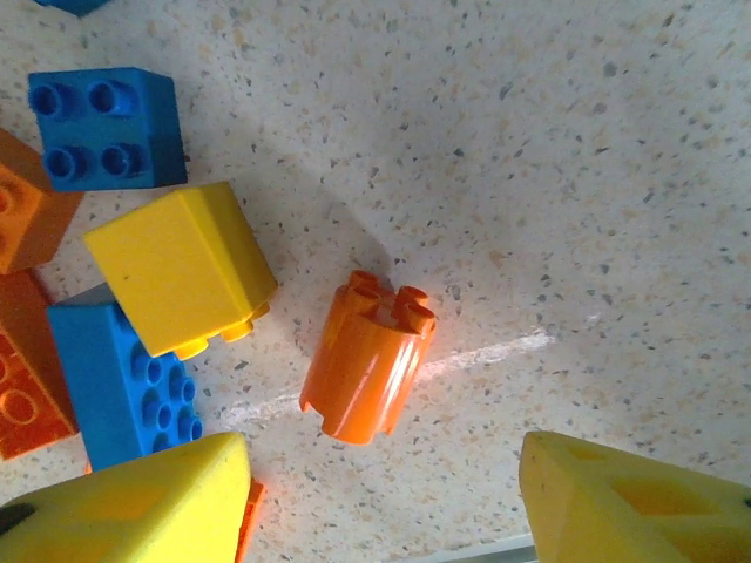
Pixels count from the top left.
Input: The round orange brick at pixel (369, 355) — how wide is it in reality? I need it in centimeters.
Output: A gripper closing on the round orange brick at pixel (369, 355) needs an opening of about 3.1 cm.
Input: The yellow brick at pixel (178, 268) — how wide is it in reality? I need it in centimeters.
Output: A gripper closing on the yellow brick at pixel (178, 268) needs an opening of about 4.2 cm.
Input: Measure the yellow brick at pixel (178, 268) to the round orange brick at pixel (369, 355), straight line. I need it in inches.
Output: Between the yellow brick at pixel (178, 268) and the round orange brick at pixel (369, 355), the distance is 2.2 in.
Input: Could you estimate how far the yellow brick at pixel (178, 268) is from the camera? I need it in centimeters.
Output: Measured from the camera, the yellow brick at pixel (178, 268) is 12.1 cm away.
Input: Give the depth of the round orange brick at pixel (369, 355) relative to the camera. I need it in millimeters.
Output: The camera is separated from the round orange brick at pixel (369, 355) by 129 mm.
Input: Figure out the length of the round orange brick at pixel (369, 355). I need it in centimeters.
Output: A ruler laid along the round orange brick at pixel (369, 355) would read about 4.8 cm.
